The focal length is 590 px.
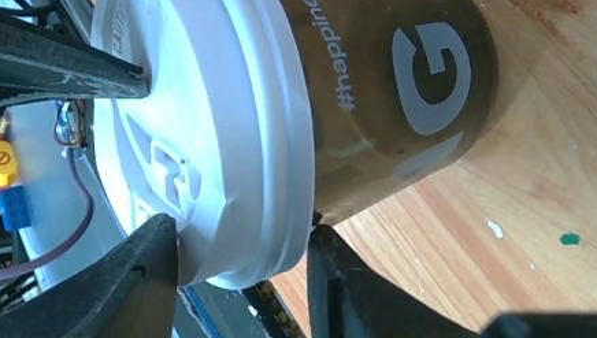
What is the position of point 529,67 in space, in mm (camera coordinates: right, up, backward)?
(66, 29, -173)

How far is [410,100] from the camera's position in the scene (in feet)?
0.49

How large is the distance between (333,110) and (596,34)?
0.08 m

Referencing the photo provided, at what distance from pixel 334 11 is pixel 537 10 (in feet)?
0.22

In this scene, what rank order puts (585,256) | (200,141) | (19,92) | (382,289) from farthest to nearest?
(585,256)
(19,92)
(200,141)
(382,289)

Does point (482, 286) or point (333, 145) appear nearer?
point (333, 145)

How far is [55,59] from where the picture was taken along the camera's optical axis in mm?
129

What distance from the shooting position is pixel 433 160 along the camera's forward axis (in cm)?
16.6

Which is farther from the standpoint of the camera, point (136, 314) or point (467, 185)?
point (467, 185)

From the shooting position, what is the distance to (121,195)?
165 mm

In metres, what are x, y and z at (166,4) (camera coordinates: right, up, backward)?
(-0.027, 0.034, -0.119)

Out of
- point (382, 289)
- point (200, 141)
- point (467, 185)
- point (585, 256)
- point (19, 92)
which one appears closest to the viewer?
point (382, 289)

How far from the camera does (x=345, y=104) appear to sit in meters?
0.13

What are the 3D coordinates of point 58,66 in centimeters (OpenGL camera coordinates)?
(-5.5, 2.3, -13.0)

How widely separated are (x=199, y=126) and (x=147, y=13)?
0.114ft

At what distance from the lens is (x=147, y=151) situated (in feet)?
0.50

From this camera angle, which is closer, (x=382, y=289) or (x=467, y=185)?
(x=382, y=289)

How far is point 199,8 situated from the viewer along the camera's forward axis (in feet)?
0.38

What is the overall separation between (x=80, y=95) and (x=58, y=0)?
422mm

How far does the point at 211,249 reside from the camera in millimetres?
122

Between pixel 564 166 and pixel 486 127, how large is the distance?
0.088 feet

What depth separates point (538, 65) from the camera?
0.17 m

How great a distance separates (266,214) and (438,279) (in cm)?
12.2
